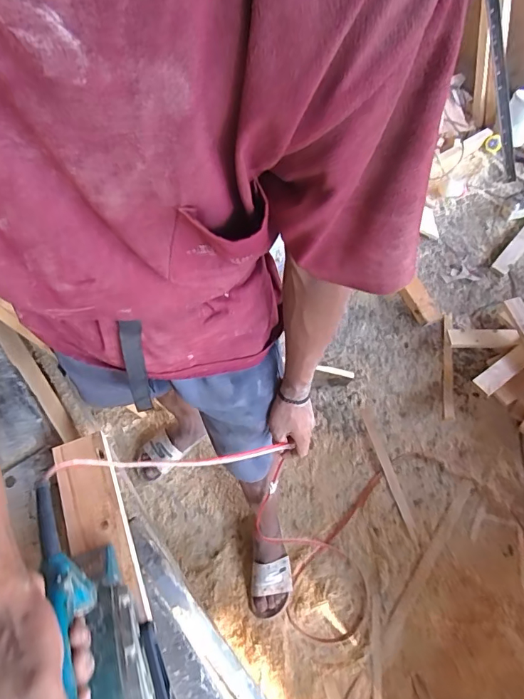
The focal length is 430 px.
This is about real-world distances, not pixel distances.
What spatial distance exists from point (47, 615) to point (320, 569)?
96.8 centimetres

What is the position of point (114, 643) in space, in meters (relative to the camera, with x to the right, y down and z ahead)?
(-0.131, 0.261, 0.382)

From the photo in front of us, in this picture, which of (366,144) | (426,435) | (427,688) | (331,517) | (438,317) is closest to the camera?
(366,144)

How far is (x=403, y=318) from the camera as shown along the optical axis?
1597 mm

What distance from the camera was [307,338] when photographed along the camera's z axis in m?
0.517

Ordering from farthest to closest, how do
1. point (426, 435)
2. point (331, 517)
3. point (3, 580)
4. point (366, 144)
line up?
point (426, 435) → point (331, 517) → point (3, 580) → point (366, 144)

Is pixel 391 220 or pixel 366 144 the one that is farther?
pixel 391 220

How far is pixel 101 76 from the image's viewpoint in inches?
7.76

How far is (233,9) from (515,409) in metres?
1.493

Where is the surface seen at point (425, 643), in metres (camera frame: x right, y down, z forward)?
(0.396, 0.714, 1.047)

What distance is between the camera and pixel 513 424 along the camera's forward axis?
1359 millimetres

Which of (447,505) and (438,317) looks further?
(438,317)

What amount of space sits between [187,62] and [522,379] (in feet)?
4.972

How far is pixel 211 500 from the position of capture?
123.2 centimetres

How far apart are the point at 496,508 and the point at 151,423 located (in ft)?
3.453

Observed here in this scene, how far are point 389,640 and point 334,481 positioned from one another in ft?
1.310

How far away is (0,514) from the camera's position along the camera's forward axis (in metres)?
0.334

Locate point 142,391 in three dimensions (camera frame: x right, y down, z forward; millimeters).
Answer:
(-163, 57, 585)

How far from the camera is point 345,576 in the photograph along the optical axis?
1138 millimetres

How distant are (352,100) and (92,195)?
6.43 inches

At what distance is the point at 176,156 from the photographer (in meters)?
0.239

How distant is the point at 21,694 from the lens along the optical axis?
284 millimetres
